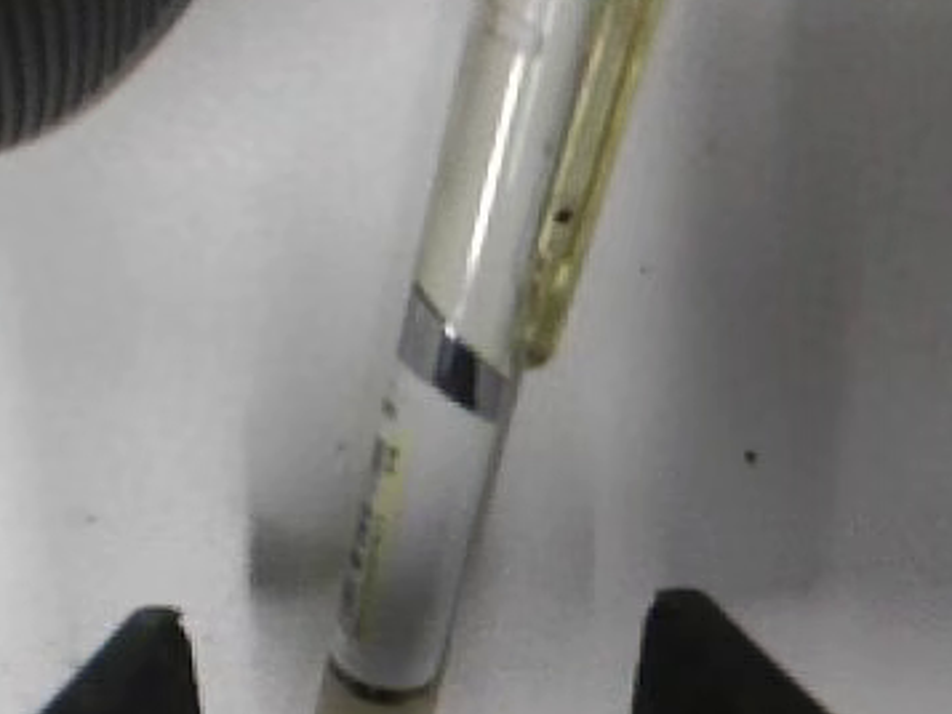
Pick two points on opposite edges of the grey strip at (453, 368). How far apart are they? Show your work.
Physical span ≈ 1.3 cm
Opposite edges: (406, 324), (503, 415)
Span in the image = √((503 − 406)² + (415 − 324)²) = 133 px
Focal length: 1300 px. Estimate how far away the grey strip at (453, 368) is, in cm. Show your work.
Depth = focal length × physical span ÷ span in the image = 1300 × 1.3 ÷ 133 = 12.7 cm
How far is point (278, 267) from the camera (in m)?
0.130
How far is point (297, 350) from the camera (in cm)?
13.3
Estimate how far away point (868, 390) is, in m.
0.132
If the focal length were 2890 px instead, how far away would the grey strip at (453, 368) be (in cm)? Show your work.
Depth = focal length × physical span ÷ span in the image = 2890 × 1.3 ÷ 133 = 28.2 cm
